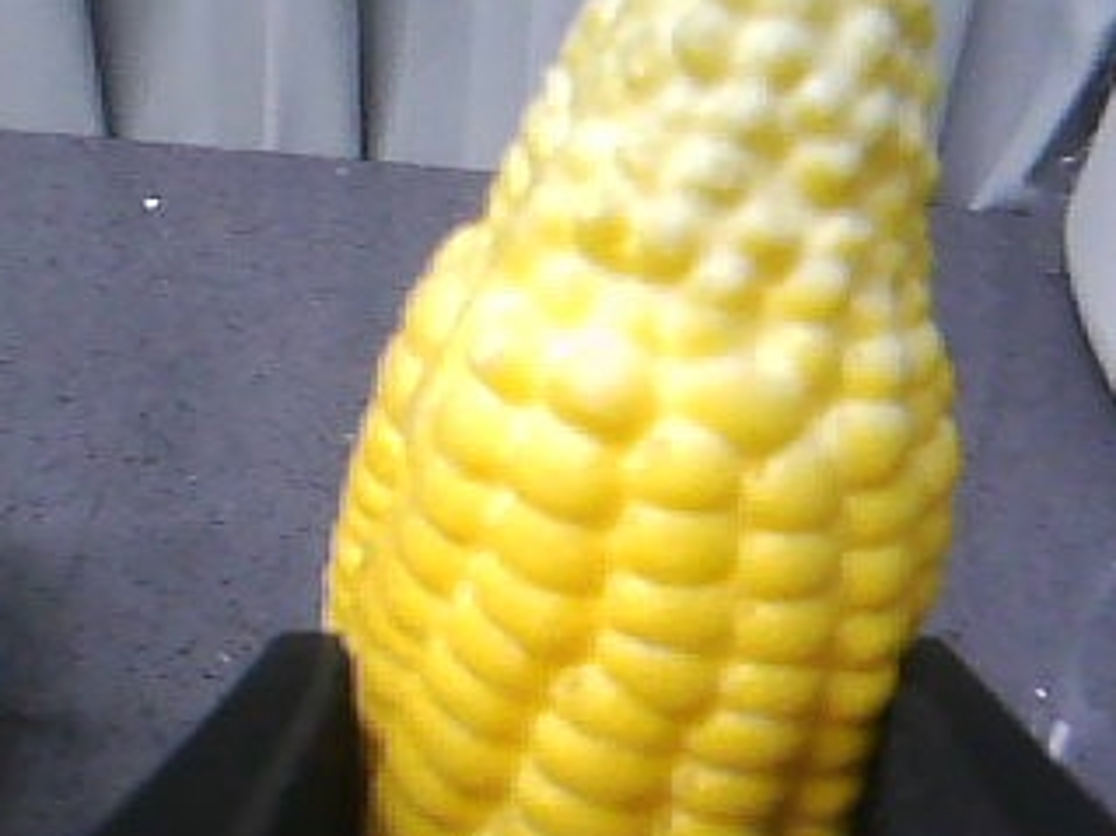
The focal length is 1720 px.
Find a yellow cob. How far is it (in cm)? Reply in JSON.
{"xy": [641, 533], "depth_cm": 9.9}
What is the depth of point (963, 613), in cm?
62.7
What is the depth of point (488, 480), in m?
0.103
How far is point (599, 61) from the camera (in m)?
0.103
